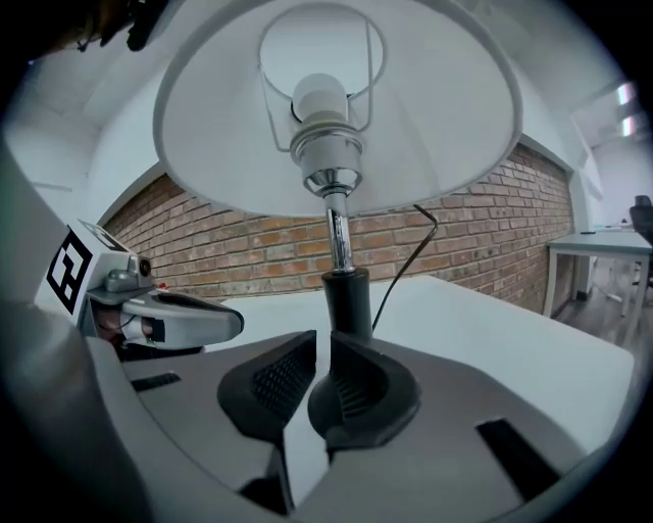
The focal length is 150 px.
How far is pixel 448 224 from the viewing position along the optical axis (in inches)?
20.41

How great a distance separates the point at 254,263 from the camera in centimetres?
57.2

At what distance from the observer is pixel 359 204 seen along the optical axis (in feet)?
0.451

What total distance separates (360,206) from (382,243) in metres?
0.438

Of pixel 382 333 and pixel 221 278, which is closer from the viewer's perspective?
pixel 382 333

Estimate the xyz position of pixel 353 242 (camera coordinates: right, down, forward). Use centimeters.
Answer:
(10.2, -5.9, 54.5)

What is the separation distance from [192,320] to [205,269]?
2.143 ft

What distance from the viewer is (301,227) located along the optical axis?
1.814 ft

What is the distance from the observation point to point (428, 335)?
8.21 inches

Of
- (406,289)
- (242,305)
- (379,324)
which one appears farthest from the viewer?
(242,305)

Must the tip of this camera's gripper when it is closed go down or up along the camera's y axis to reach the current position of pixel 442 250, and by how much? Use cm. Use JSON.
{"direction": "up", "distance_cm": 8.6}

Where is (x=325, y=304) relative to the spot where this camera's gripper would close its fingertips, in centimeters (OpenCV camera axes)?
(1.0, 7.7, 31.9)

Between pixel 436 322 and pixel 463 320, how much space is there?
5.3cm

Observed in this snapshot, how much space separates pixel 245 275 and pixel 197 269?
269 mm

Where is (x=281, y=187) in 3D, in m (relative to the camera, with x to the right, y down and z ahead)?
(-0.040, -0.065, 0.130)

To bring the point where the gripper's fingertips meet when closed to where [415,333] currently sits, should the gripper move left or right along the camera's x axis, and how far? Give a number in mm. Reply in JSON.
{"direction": "right", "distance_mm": 161}

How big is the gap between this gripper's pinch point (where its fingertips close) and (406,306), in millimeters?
302

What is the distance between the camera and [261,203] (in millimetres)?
133

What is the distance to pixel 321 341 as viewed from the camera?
0.255 metres

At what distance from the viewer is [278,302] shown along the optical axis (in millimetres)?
488

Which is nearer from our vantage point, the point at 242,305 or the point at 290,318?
the point at 290,318

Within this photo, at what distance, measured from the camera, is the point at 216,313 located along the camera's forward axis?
0.118 meters

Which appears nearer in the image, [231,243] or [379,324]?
[379,324]

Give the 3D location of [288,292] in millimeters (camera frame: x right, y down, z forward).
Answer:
(-141, 129, 573)

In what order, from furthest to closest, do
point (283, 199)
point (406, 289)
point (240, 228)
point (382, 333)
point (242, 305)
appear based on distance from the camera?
point (240, 228), point (242, 305), point (406, 289), point (382, 333), point (283, 199)

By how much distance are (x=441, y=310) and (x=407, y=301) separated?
0.296 ft

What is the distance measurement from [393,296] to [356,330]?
34.1cm
